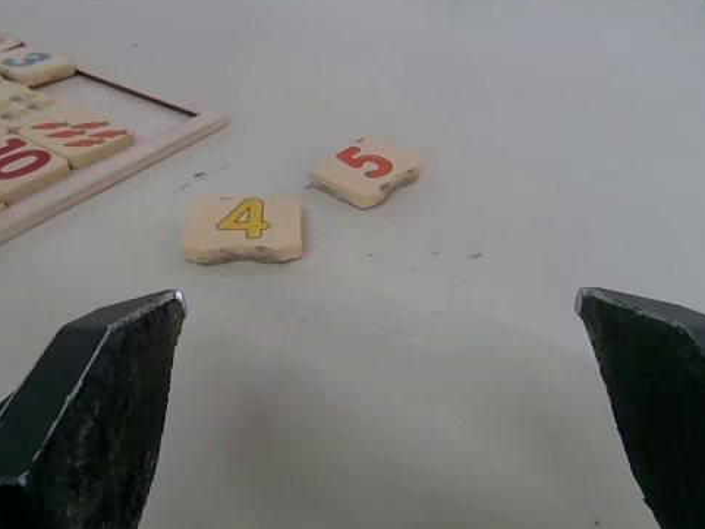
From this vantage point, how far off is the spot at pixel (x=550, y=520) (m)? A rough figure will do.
0.11
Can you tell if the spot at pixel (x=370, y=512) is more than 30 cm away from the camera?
no
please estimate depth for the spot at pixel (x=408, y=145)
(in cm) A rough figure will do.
23
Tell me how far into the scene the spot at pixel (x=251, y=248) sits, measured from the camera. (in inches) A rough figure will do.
7
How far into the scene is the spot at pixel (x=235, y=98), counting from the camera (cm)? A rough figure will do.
25
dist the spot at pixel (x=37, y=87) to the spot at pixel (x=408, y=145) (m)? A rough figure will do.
0.17
